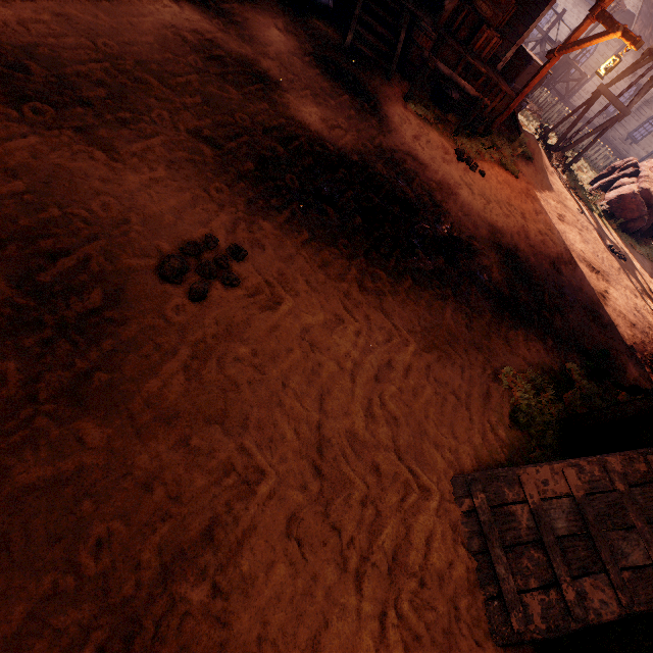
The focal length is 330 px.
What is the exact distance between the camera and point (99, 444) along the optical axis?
174 cm

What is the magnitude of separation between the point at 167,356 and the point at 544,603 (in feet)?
10.7

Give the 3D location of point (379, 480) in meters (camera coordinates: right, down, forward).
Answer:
(0.40, 1.16, 2.47)

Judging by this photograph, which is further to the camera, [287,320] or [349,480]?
[287,320]

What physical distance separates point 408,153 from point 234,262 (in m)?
4.71

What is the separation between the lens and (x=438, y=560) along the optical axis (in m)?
2.34

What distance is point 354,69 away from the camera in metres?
6.73

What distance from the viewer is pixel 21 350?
178cm

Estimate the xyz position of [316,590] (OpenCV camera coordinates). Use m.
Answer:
(-0.06, 1.54, 1.91)

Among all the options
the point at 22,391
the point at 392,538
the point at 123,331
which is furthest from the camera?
the point at 392,538

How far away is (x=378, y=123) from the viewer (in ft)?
19.5

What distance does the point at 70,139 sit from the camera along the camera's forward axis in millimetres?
2574

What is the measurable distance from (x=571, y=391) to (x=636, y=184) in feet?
44.3

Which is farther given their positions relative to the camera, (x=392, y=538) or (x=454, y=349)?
(x=454, y=349)

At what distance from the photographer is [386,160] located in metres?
5.34

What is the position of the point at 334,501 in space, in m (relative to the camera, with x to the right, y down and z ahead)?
(0.05, 1.19, 2.22)

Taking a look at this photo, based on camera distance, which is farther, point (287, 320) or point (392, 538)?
point (287, 320)

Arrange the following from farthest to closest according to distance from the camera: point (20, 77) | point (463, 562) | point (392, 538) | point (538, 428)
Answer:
point (538, 428) → point (20, 77) → point (463, 562) → point (392, 538)

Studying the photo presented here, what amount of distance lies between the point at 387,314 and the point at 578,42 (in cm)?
856

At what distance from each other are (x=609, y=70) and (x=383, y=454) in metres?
9.15

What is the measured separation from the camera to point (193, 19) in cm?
443

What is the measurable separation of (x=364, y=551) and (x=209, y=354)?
5.51ft

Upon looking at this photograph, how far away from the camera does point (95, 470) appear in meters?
1.69
